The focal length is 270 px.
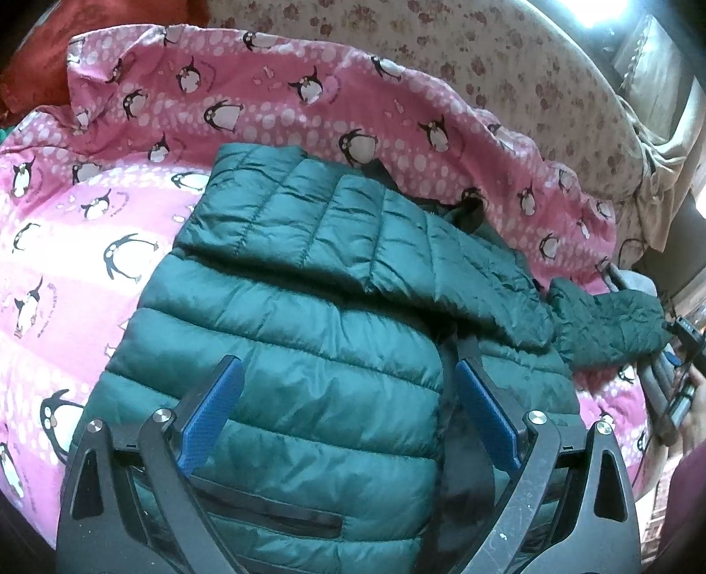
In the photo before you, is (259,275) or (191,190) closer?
(259,275)

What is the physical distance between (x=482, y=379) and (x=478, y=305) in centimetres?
13.6

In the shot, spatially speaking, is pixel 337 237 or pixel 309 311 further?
pixel 337 237

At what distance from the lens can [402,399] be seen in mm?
151

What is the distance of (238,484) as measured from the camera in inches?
3.92

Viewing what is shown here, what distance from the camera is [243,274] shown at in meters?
0.171

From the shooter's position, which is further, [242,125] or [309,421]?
[242,125]

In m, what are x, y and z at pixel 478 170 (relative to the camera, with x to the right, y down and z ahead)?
(0.186, -0.173, 0.337)

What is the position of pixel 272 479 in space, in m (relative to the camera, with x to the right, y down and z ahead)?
(-0.038, 0.093, 0.106)

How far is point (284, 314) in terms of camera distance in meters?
0.162

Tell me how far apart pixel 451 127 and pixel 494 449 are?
37.1cm

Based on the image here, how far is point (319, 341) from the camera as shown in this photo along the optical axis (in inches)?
6.28

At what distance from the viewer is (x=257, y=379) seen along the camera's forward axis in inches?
5.23

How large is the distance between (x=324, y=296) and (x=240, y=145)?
19.7 centimetres

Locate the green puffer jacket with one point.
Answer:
(309, 336)

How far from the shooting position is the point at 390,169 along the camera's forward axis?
1.114 ft

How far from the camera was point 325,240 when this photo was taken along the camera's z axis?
19.4cm

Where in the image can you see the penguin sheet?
(110,208)

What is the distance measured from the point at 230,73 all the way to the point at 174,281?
30.7cm
